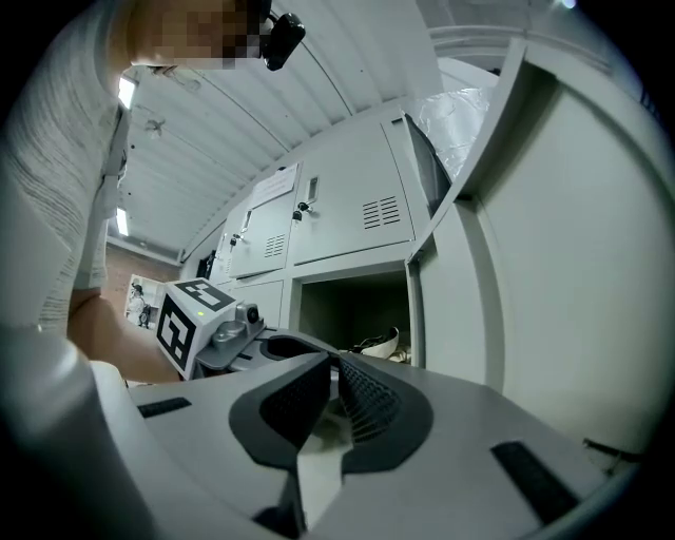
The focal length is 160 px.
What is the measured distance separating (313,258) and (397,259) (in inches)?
6.53

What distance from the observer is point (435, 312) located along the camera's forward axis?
0.17 metres

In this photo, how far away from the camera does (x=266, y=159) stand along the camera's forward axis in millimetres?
1312

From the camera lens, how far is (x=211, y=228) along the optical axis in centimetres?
205.1

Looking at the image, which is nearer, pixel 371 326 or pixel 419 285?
pixel 419 285

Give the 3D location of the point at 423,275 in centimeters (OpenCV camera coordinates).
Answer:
(11.8, 0.7, 20.4)

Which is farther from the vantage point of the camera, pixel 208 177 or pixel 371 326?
pixel 208 177

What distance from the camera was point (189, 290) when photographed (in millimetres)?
117

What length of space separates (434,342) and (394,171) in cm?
31.1

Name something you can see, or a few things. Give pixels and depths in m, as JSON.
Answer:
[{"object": "bag", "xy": [379, 345], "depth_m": 0.281}]

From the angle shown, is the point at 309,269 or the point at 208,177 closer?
the point at 309,269

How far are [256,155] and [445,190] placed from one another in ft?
5.54

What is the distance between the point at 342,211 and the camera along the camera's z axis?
1.059 ft

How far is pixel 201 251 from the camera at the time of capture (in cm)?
243.0

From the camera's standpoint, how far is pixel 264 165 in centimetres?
136.7

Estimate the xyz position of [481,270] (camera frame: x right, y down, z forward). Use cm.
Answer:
(9.0, 0.0, 8.0)

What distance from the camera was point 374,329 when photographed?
0.57m

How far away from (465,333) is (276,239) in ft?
1.39
